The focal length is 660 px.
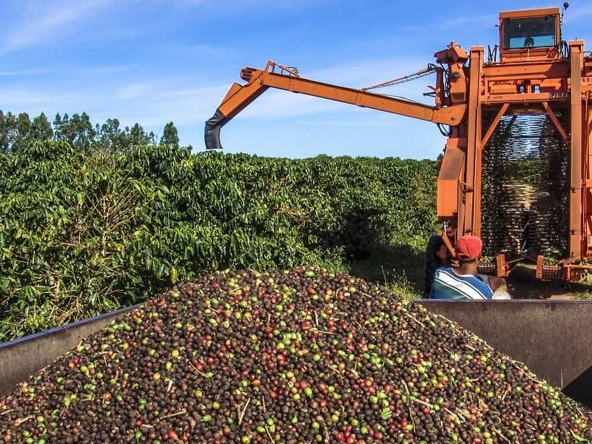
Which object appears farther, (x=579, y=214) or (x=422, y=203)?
(x=422, y=203)

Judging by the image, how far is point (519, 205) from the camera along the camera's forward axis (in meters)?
8.30

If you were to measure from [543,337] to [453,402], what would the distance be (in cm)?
120

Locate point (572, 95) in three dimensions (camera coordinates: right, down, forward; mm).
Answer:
(3014, -1376, 7055)

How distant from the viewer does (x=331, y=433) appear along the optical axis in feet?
8.61

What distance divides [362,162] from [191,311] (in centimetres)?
1635

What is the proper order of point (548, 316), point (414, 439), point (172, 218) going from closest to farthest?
point (414, 439), point (548, 316), point (172, 218)

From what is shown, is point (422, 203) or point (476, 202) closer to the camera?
point (476, 202)

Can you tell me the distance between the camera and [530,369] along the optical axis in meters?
3.79

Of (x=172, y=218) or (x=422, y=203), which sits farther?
(x=422, y=203)

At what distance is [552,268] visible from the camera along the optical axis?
739cm

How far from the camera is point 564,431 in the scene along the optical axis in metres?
2.90

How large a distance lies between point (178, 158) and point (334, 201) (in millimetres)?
5198

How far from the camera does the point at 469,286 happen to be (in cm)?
498

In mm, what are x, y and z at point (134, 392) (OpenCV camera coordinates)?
(-673, 712, 2762)

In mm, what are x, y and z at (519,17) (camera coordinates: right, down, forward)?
(2713, -2487, 7886)

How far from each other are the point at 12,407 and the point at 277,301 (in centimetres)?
129

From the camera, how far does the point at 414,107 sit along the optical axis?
8.09 meters

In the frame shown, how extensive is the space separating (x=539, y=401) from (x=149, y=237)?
3.84 m

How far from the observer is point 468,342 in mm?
3456

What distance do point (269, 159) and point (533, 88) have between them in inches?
180

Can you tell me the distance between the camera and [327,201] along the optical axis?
1086cm

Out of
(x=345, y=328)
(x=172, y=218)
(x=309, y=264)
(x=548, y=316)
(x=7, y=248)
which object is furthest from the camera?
(x=309, y=264)
